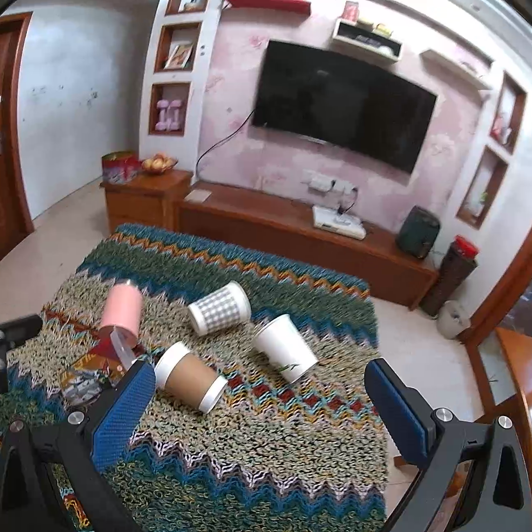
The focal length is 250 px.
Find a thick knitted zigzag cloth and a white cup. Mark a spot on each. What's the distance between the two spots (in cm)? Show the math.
Thick knitted zigzag cloth: pixel (280, 455), depth ≈ 28.3 cm
White cup: pixel (278, 339), depth ≈ 35.3 cm
Offset across the image ≈ 15.0 cm
Depth offset = 35.3 - 28.3 = 7.0 cm
Distance = √(offset across the image² + depth offset²) = √(15.0² + 7.0²) = 16.6 cm
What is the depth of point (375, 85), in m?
1.02
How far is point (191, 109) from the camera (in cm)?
125.1
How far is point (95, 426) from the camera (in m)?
0.06
